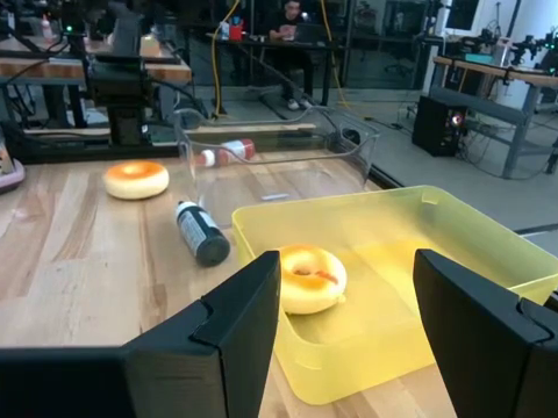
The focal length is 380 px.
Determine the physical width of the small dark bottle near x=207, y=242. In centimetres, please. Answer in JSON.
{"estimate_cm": 3.4}

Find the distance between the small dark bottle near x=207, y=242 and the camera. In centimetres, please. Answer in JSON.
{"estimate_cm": 37.2}

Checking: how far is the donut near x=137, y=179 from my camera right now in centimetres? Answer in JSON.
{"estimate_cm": 49.8}

